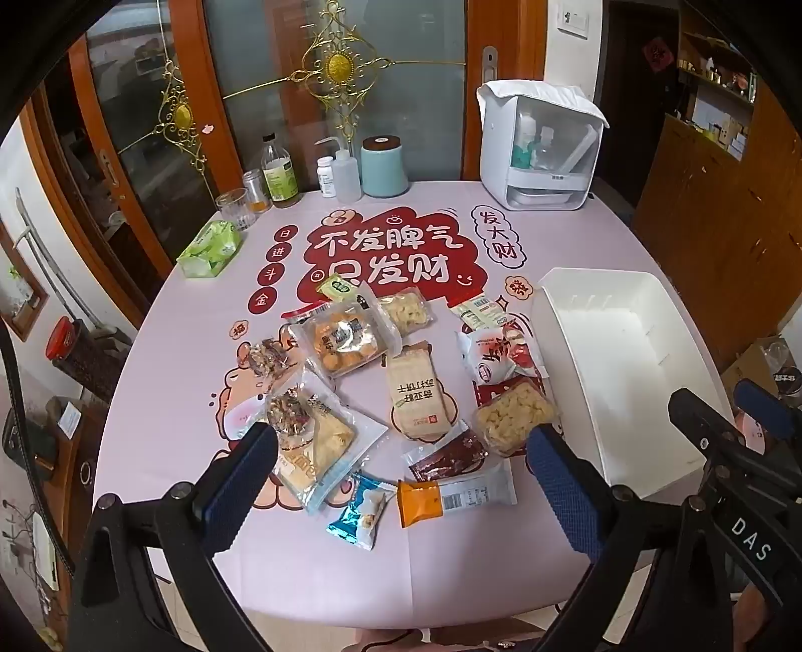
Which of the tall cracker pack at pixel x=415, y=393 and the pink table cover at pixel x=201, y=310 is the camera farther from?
The more distant is the pink table cover.
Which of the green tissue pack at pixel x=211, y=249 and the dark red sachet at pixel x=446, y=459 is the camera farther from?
The more distant is the green tissue pack.
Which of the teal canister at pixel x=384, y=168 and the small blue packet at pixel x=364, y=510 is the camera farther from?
The more distant is the teal canister.
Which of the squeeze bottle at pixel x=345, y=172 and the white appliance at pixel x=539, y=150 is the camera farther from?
The more distant is the squeeze bottle.
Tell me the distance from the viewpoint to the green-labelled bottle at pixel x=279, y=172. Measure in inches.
Looks like 24.1 inches.
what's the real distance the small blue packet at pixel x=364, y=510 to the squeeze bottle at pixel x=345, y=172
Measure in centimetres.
Approximately 65.9 centimetres.
